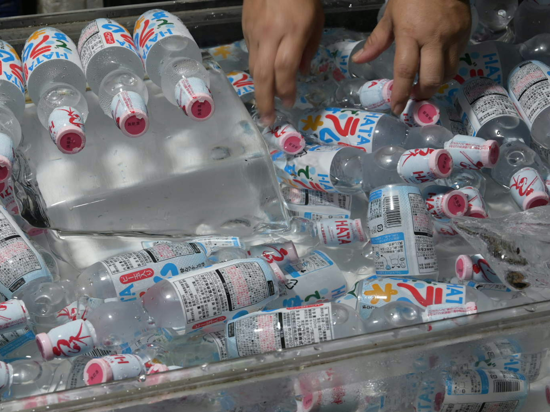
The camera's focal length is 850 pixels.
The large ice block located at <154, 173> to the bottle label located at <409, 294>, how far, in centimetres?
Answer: 28.5 centimeters
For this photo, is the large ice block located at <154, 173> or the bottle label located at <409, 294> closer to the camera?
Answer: the bottle label
